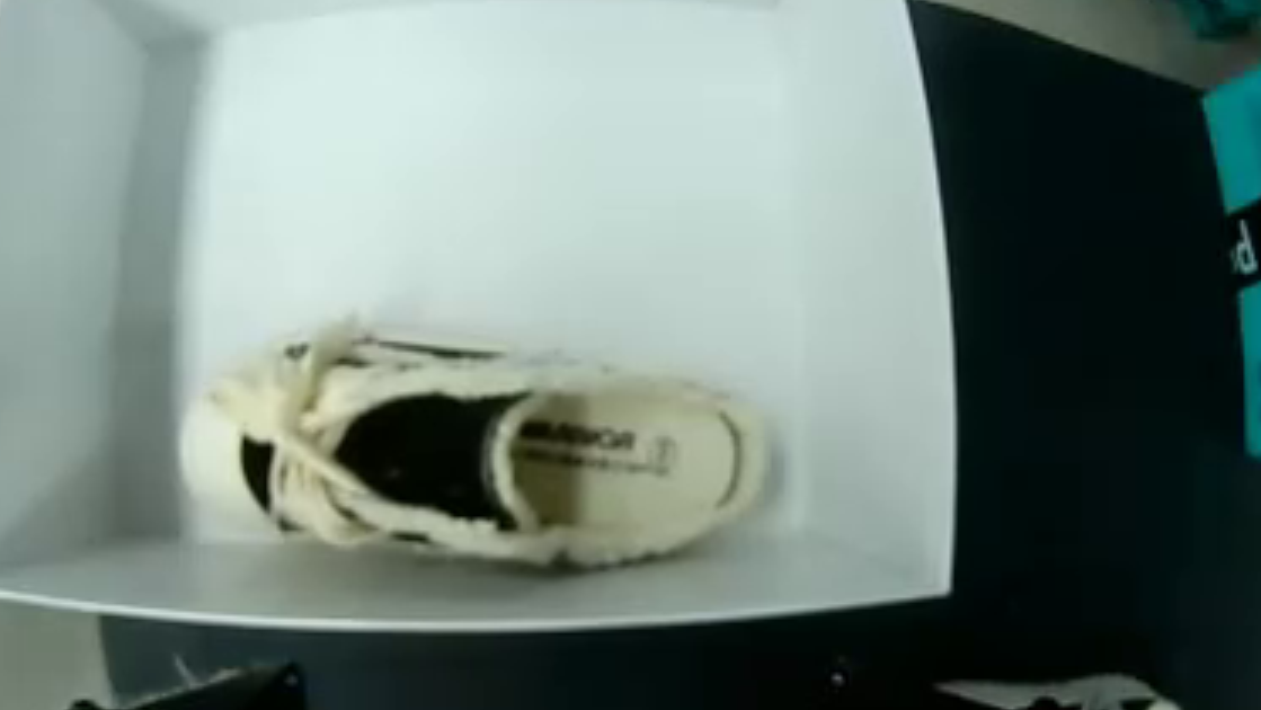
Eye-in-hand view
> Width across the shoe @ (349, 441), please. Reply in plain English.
The shoe @ (349, 441) has a width of 7.3 cm.
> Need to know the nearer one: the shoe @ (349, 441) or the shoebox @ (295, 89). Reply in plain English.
Comparing how far the shoe @ (349, 441) and the shoebox @ (295, 89) are from the camera, the nearer is the shoe.
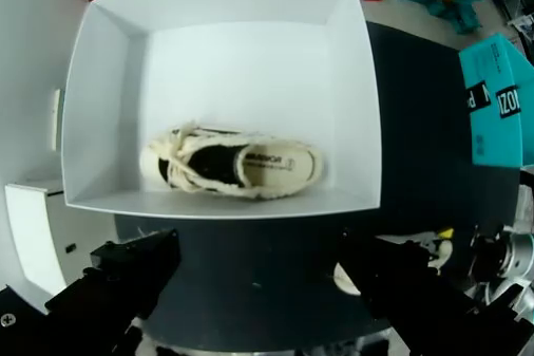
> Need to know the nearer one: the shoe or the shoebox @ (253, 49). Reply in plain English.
Comparing how far the shoe and the shoebox @ (253, 49) are from the camera, the nearer is the shoe.
